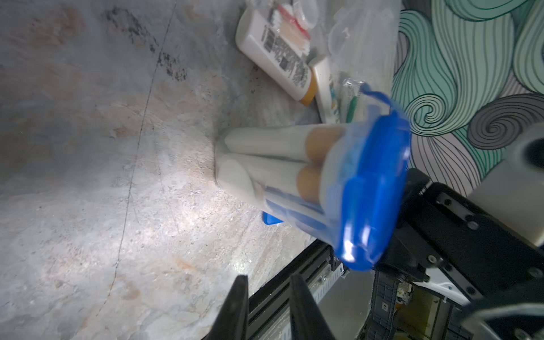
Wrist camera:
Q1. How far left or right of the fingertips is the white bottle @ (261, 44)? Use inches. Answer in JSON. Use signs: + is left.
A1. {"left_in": 0.2}

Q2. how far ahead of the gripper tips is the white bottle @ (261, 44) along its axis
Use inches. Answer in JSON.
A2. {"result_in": 5.8}

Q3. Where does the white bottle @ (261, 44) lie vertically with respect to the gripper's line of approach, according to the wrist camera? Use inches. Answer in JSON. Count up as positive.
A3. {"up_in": 4.3}

